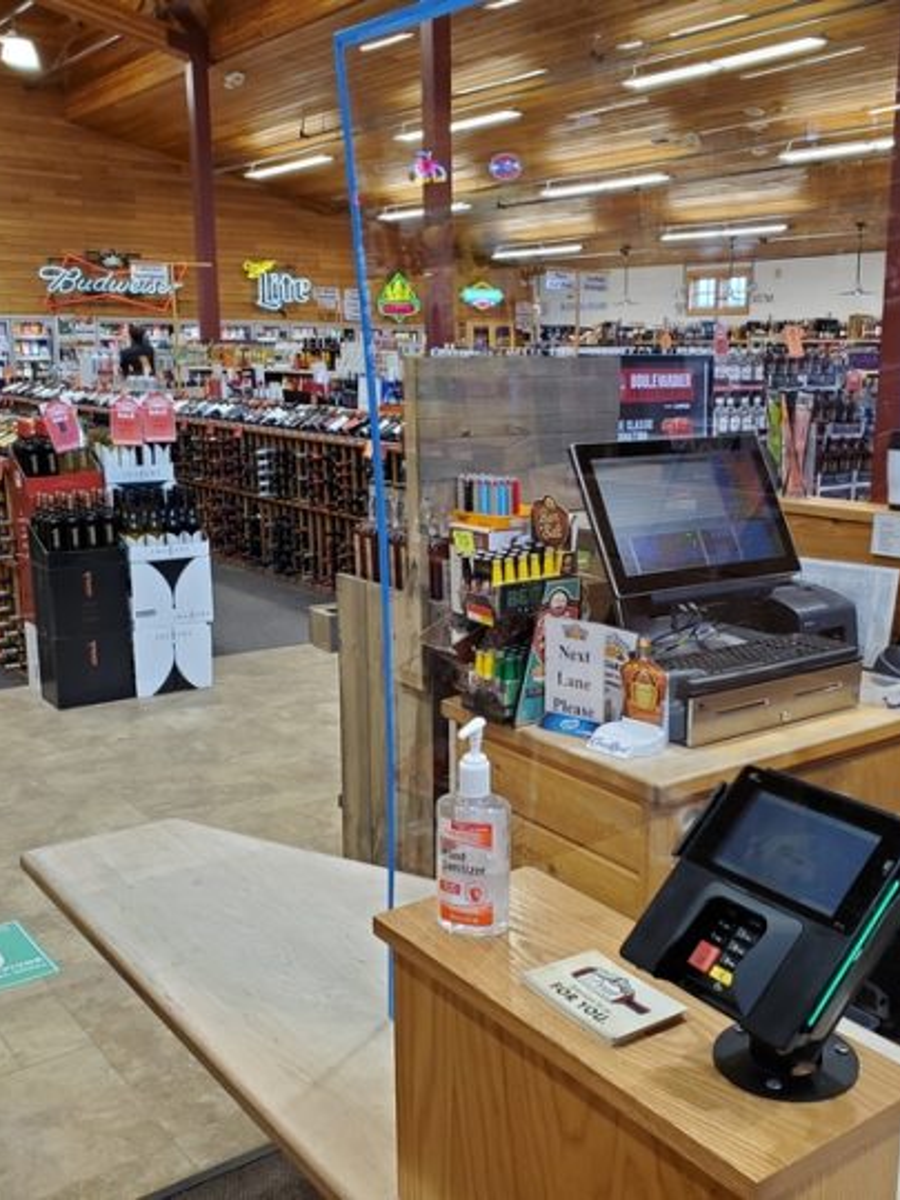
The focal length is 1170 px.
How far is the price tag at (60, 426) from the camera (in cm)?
610.9
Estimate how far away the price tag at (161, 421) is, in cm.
638.3
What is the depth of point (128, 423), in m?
6.285
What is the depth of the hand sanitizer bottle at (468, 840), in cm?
119.2
